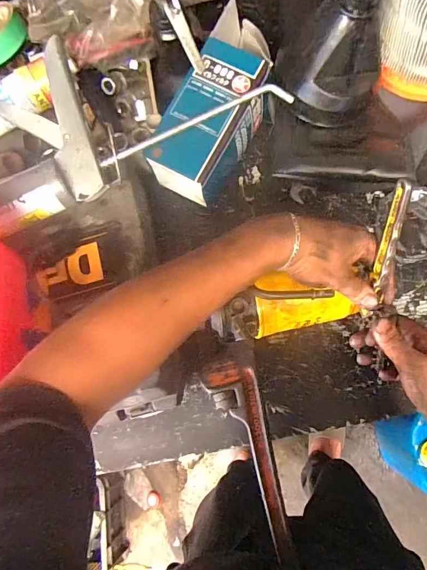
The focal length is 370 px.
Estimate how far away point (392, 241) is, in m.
0.339
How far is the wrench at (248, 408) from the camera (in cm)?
45.0
